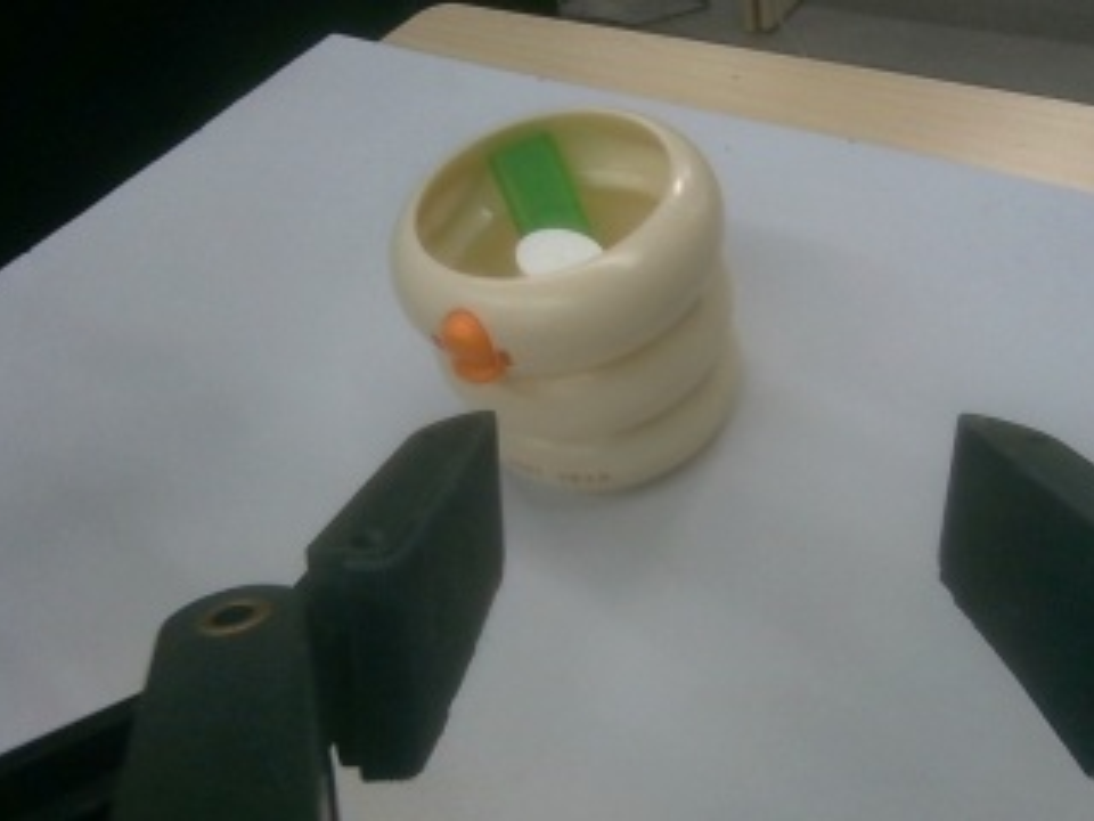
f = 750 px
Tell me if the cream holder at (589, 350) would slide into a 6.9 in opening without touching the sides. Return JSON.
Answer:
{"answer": true}
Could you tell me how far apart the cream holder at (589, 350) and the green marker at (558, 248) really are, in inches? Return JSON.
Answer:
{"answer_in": 1.4}
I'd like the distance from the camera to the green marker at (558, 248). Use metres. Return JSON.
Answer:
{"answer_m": 0.219}
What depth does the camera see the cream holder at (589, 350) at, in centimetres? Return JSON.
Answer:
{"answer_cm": 20.5}
